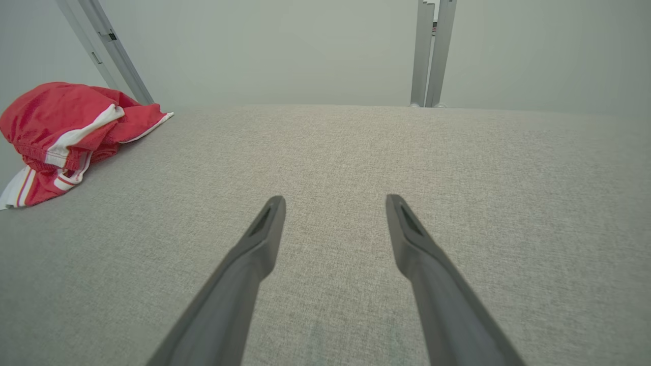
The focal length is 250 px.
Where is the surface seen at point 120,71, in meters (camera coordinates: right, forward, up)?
(-0.700, 0.828, 0.380)

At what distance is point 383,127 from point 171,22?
0.784 metres

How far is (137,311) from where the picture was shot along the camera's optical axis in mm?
198

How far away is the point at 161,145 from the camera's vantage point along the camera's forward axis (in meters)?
0.390

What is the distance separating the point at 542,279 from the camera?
16.9 cm

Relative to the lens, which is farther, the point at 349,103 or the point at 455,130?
the point at 349,103

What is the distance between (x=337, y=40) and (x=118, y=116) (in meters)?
0.503

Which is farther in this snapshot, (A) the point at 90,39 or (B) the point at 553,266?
(A) the point at 90,39

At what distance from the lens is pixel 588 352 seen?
137 mm

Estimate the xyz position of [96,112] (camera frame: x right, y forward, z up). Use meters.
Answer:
(-0.351, 0.371, 0.107)

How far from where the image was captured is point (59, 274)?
237 millimetres

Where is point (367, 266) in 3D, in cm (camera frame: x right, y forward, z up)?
(3.3, 19.4, -6.5)

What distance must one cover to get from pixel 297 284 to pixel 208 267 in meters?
0.082

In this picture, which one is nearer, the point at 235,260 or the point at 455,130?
the point at 235,260

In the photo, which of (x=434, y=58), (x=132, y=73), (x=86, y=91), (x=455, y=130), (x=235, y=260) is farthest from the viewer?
(x=132, y=73)

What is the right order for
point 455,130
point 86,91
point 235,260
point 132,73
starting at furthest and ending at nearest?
point 132,73 > point 86,91 > point 455,130 > point 235,260

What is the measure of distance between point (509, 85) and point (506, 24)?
0.446 ft

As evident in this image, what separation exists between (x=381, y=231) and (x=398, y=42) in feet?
1.800

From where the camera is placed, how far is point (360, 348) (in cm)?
15.7

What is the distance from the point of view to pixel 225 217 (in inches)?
9.96

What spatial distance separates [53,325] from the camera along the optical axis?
0.204 metres

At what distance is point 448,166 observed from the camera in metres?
0.263
